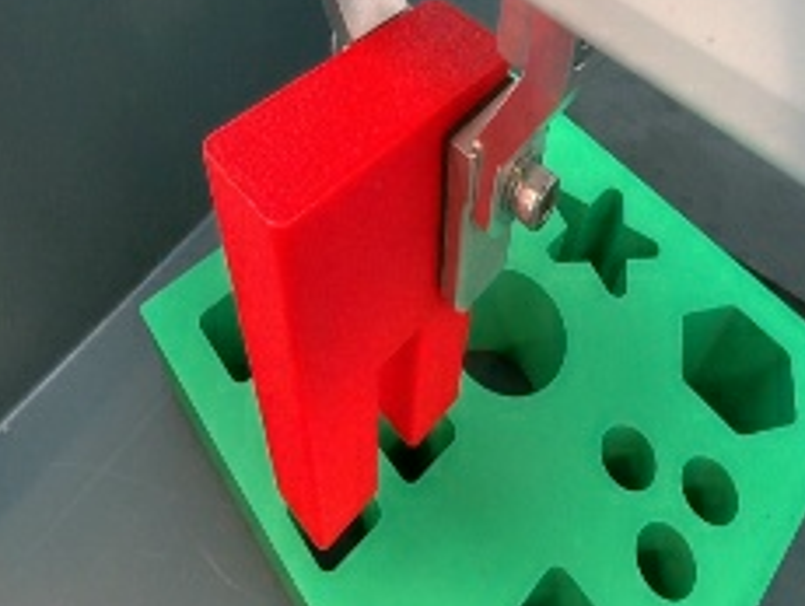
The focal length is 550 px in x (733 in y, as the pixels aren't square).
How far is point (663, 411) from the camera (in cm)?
22.4
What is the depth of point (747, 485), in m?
0.211
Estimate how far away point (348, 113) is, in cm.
11.1
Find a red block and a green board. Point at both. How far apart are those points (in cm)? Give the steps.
Red block: at (327, 190), depth ~ 10.1 cm
Green board: at (638, 436), depth ~ 22.0 cm
Offset in the image plane ~ 12.1 cm
Depth offset = 22.0 - 10.1 = 11.9 cm
Straight-line distance = sqrt(offset in the image plane**2 + depth offset**2) = sqrt(12.1**2 + 11.9**2) = 17.0 cm
